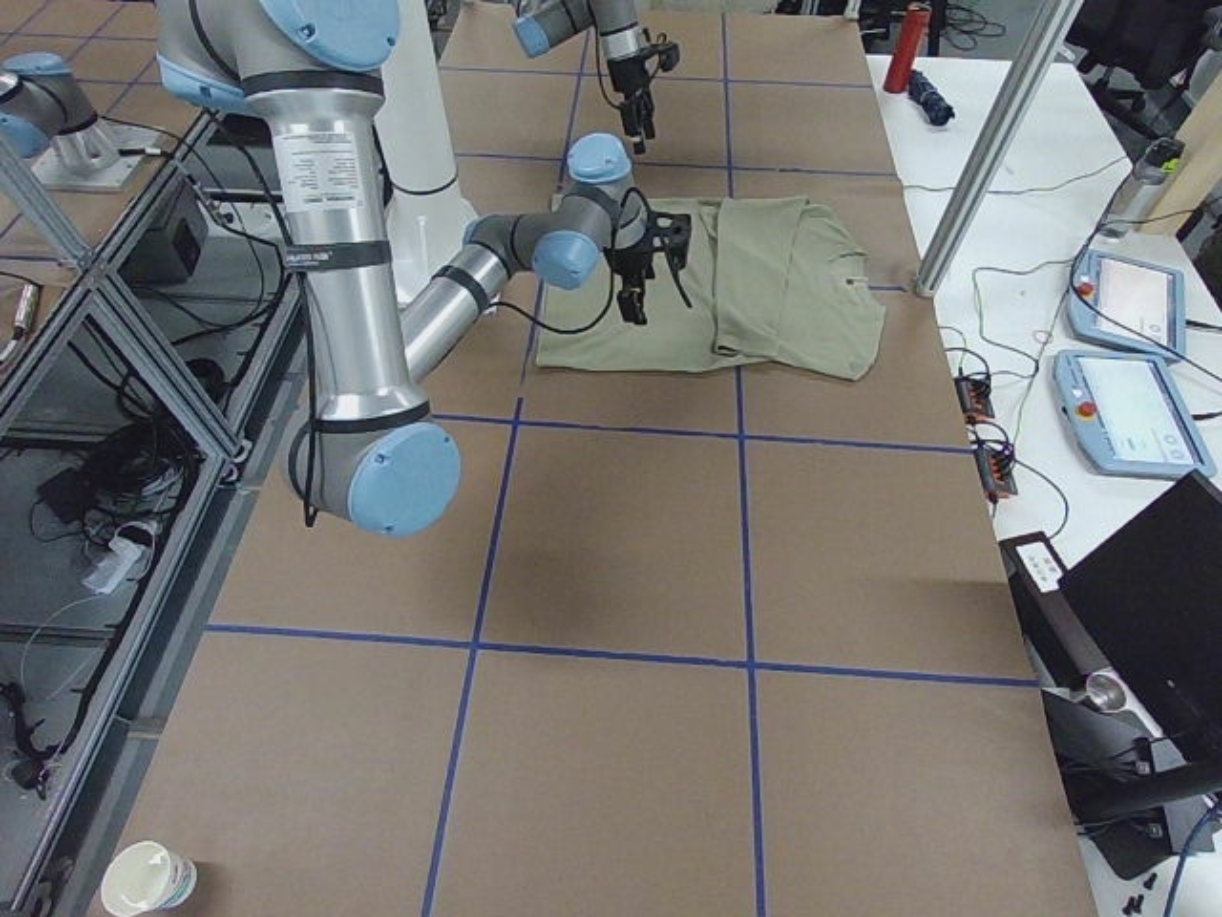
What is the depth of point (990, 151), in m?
1.17
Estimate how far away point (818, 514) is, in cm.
114.4
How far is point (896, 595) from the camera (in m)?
1.07
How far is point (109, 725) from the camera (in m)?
1.68
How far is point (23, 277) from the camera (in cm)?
149.0
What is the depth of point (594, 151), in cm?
88.5
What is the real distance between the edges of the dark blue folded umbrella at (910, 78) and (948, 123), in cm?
20.0
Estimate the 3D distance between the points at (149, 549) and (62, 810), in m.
0.62
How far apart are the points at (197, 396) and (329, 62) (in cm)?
164.3
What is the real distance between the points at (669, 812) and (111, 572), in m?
1.68
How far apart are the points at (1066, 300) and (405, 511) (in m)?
1.56
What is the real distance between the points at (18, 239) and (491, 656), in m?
1.48
